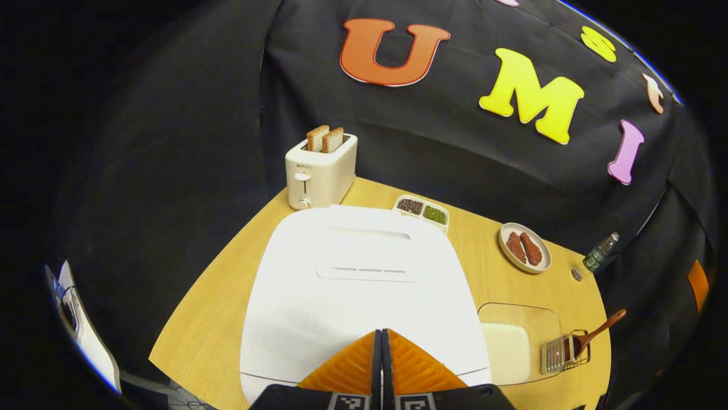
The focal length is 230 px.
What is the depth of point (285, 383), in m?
0.115
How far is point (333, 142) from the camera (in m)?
0.437
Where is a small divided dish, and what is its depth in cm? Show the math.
Pixel: (411, 206)
Edge pixels: (398, 199), (449, 223)
Span in pixels = sqrt((449 - 398)^2 + (223 - 199)^2) = 56 px
Actual span ≈ 14.5 cm
Distance = focal length * actual span / span in pixels = 230 * 14.5 / 56 = 59.6 cm
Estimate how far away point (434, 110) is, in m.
0.564
